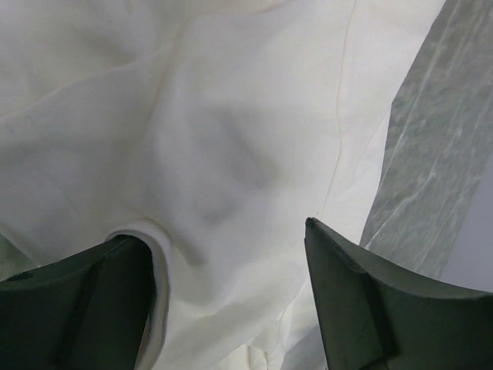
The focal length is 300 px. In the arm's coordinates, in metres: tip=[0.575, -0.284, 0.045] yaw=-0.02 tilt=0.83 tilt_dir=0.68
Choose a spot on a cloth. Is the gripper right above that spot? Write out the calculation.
Cloth: pixel (190, 126)
Where the gripper would land: (220, 214)
Error right in the image ≈ -0.012 m
Error up in the image ≈ 0.047 m
Image right, in the arm's axes = (cos(yaw), sin(yaw)) = (cos(-0.02), sin(-0.02)) = (1.000, -0.020)
Image up, in the arm's axes = (-sin(yaw), cos(yaw)) = (0.020, 1.000)
Move = error right × image right + error up × image up = -0.012 × (1.000, -0.020) + 0.047 × (0.020, 1.000) = (-0.011, 0.047) m
New position = tip + move = (0.575, -0.284) + (-0.011, 0.047) = (0.564, -0.237) m
Distance to move = √((-0.011)² + 0.047²) = 0.048 m
Lined up (within 0.02 m)? 0.048 ≥ 0.02, so no
